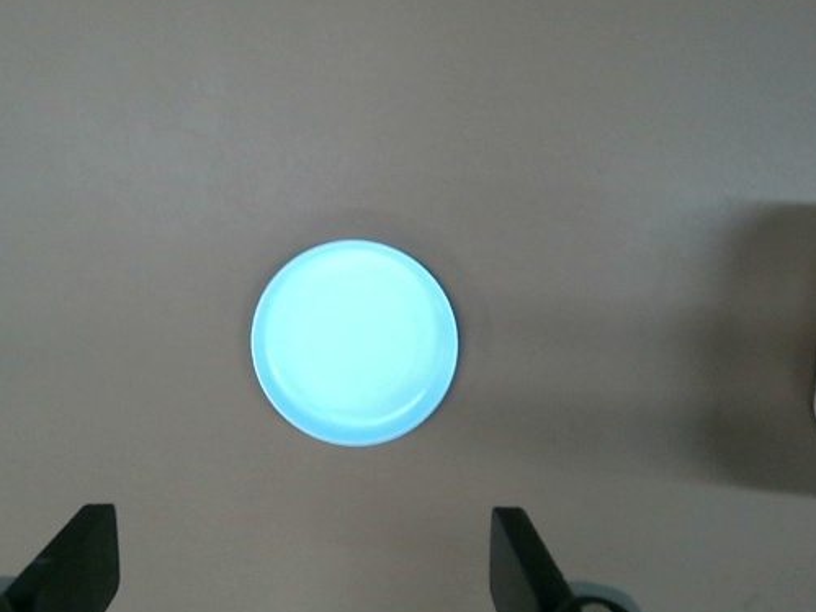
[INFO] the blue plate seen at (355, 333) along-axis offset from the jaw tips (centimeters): 41.9
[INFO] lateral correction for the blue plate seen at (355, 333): right
